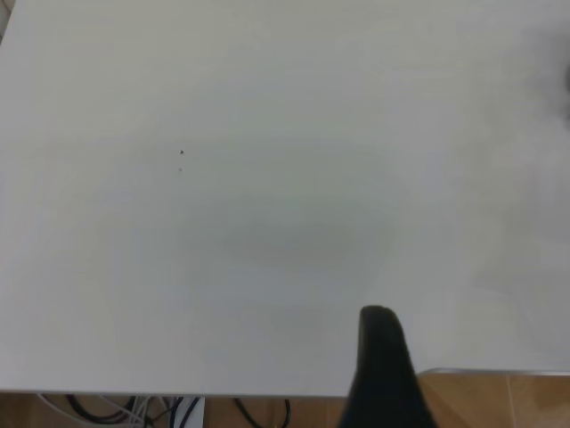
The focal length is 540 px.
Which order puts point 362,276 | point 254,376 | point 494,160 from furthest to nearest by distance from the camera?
point 494,160
point 362,276
point 254,376

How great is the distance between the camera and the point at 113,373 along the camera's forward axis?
45.8 centimetres

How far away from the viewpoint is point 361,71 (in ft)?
1.949

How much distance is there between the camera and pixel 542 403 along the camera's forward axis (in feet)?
3.569

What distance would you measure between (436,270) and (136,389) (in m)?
0.278

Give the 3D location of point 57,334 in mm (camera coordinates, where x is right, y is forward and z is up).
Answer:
(-201, 473, -98)

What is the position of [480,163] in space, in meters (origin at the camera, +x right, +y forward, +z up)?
(0.187, 0.542, 0.056)

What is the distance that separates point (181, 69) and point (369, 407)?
560mm

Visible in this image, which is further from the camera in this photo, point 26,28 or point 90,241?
point 26,28

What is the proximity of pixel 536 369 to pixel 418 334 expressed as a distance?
0.323ft

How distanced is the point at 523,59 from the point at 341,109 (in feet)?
0.685

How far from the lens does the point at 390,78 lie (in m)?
0.590

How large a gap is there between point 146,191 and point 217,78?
152 millimetres

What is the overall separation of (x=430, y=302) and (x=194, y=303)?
208 mm

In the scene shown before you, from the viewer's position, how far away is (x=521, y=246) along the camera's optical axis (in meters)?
0.503

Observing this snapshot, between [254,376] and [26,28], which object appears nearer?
[254,376]

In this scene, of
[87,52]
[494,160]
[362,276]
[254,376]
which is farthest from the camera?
[87,52]

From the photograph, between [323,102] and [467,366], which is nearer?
[467,366]

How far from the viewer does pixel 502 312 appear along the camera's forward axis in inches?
18.76

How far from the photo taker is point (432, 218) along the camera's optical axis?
0.516 meters

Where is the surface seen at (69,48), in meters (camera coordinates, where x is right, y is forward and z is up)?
(-0.247, 0.613, 0.191)

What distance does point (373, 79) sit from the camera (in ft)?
1.932

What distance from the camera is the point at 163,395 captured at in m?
0.456
